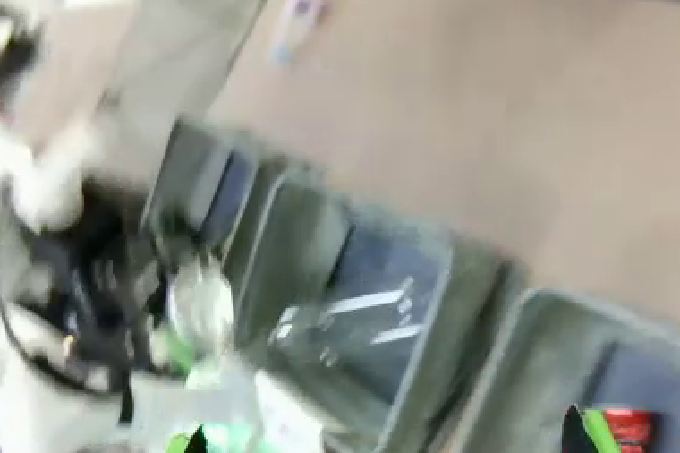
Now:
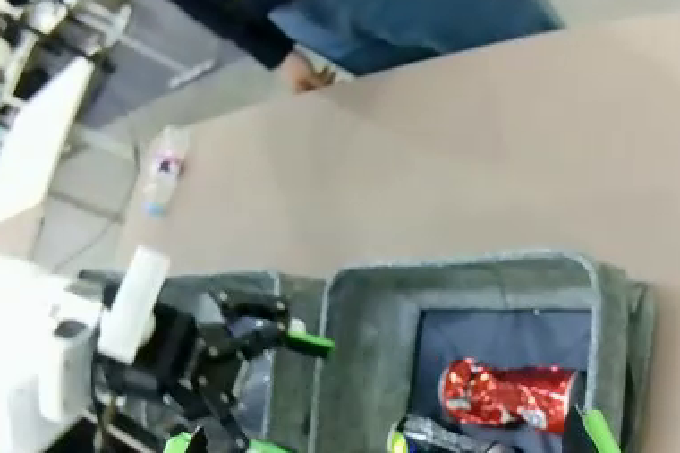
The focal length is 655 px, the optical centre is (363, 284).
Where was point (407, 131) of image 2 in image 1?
[640, 91]
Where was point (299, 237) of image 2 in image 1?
[465, 165]
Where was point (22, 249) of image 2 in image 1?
[111, 42]
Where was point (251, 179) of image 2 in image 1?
[412, 63]
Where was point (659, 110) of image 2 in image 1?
out of view
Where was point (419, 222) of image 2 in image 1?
[633, 221]
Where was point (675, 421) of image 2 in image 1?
out of view
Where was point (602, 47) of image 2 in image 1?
out of view
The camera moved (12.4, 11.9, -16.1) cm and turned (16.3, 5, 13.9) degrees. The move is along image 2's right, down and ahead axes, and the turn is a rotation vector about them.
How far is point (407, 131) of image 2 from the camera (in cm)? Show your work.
In image 1: (640, 91)
Lens distortion: too large to triangulate
Depth: about 77.2 cm
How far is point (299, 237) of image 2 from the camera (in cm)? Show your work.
In image 1: (465, 165)
Lens distortion: small
Without the rotation = (465, 165) rotated by (-16.3, -5, -13.9) degrees = (398, 338)
Parallax in y = 338 - 237 = 101 px
Pixels from centre = 338 - 284 = 54 px
Depth = (focal length * move down - pixels from centre * move ahead) / parallax = (655 * 11.9 - 54 * (-16.1)) / 101 = (7794.5 - (-869.4)) / 101 = 8663.9 / 101 = 85.8 cm
